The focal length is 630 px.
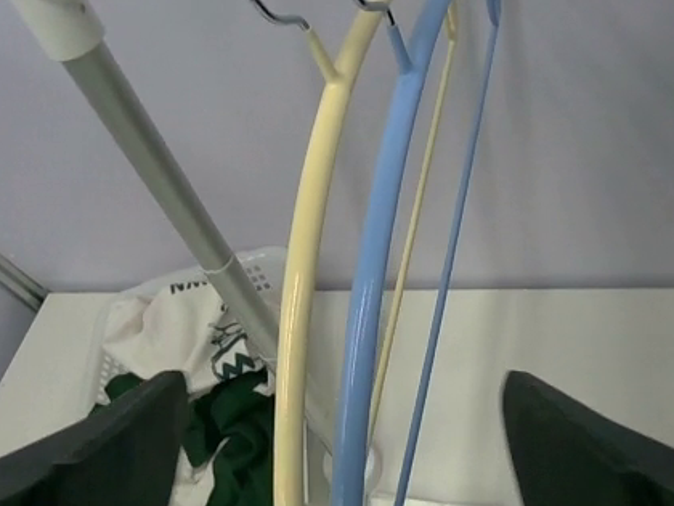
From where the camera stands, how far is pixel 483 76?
505 mm

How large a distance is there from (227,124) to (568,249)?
1.208 feet

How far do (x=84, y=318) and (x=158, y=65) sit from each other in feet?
1.652

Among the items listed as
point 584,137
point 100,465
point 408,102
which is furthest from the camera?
point 584,137

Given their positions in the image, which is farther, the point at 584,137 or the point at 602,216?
the point at 602,216

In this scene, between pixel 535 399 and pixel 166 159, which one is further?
pixel 166 159

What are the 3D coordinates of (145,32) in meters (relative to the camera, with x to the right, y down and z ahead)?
(-0.162, -0.185, 0.548)

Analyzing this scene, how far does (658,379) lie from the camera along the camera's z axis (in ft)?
1.961

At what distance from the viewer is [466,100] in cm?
52.9

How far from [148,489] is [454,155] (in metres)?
0.505

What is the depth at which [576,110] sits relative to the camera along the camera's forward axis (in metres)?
0.512

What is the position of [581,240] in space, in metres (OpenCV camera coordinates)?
(0.249, -0.013, 0.634)

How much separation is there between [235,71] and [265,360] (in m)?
0.261

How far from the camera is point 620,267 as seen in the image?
655mm

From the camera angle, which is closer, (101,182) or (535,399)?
(535,399)

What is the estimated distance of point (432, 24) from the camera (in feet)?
0.836

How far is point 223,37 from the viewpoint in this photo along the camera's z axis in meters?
0.534

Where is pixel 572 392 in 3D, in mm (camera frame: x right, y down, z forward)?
(238, 141, 620)

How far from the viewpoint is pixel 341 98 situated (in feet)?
0.840

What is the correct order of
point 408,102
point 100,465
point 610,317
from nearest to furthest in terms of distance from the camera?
1. point 100,465
2. point 408,102
3. point 610,317

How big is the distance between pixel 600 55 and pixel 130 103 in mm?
347

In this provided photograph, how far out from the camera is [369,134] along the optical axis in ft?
1.915

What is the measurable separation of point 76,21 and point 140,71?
0.347 m
